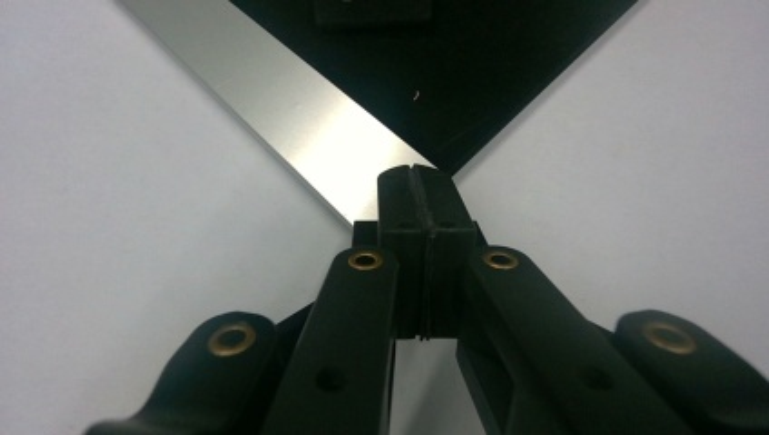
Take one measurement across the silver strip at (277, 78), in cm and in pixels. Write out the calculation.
Actual span ≈ 2.8 cm
Edges: (242, 118), (298, 56)
Span in pixels = √((298 - 242)² + (118 - 56)²) = 84 px
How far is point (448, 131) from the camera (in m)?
0.112
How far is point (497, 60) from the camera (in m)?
0.124
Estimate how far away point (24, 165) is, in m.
0.130
